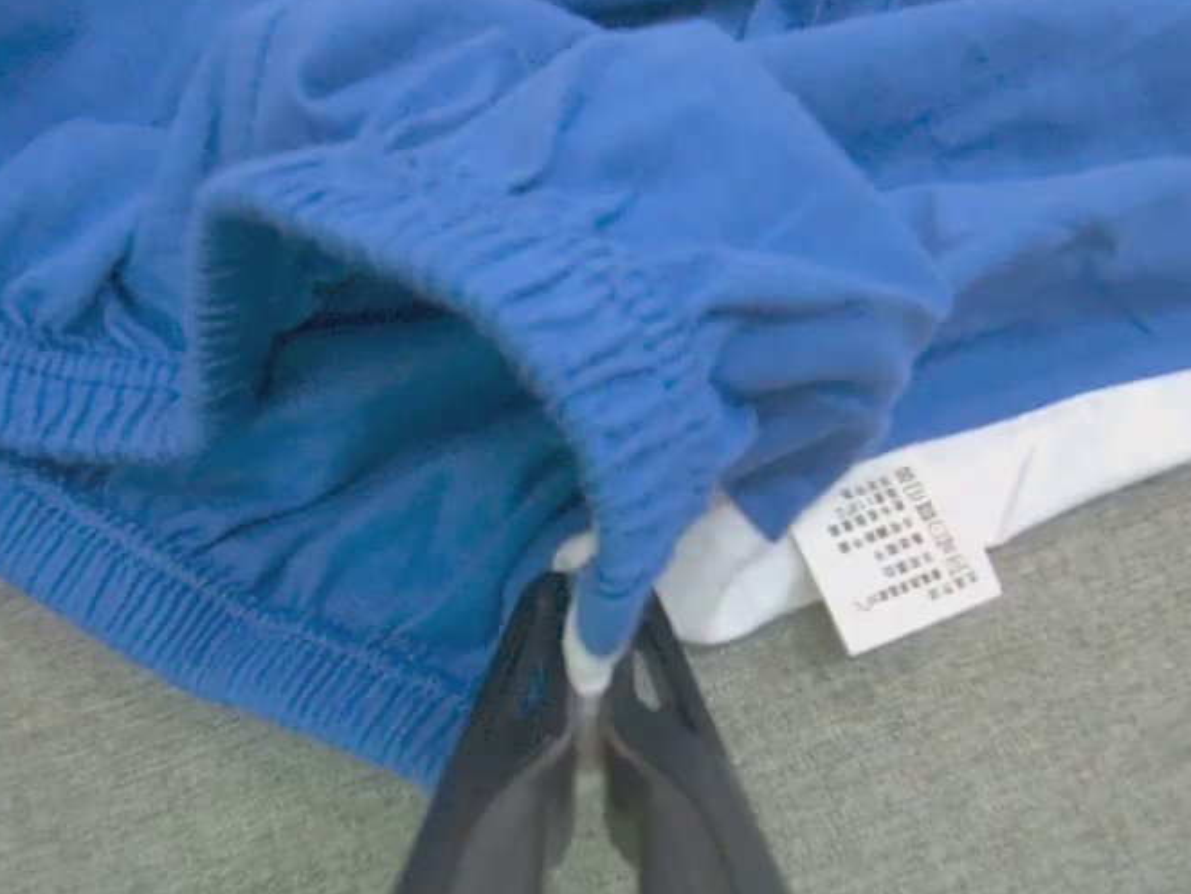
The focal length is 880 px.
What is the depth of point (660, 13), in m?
0.164
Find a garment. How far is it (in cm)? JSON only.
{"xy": [417, 209], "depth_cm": 9.3}
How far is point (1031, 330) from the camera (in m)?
0.144
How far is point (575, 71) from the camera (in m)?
0.107
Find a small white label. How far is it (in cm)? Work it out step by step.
Pixel: (905, 574)
Endpoints: (817, 584), (948, 523)
Size in the image = sqrt((948 - 817)**2 + (584 - 523)**2) = 145 px
Real size ~ 2.3 cm
Distance from the camera = focal length * real size / size in the image = 880 * 2.3 / 145 = 14.0 cm
